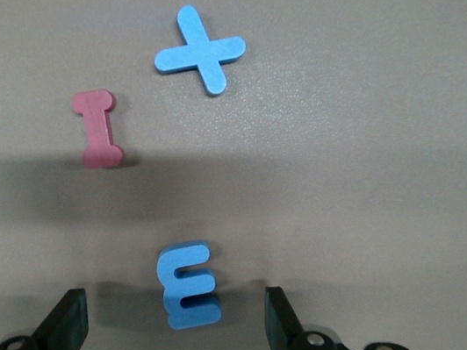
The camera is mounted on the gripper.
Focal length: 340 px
(1) With depth held fixed, what translation aligns the gripper with the blue plus? Give it in metres. Digits only. Use signs: + is left and up.
Solution: -0.013, 0.111
(2) What depth would a depth sensor at the camera report for the blue plus? Give it in metres. Digits only.
Solution: 0.139
